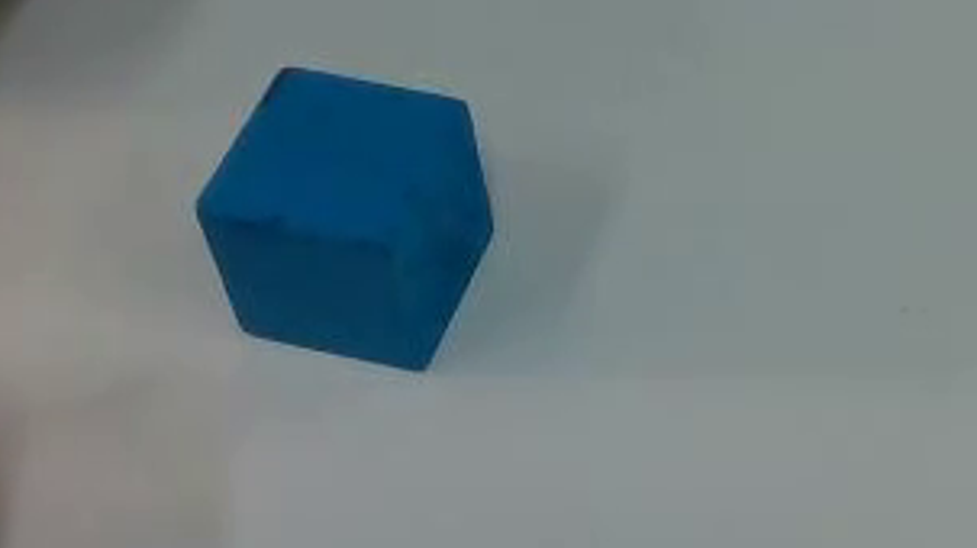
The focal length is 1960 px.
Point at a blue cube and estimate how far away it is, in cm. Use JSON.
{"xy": [349, 217], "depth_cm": 44.9}
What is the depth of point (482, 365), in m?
0.480
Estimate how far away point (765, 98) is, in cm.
53.5
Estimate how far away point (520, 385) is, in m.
0.476
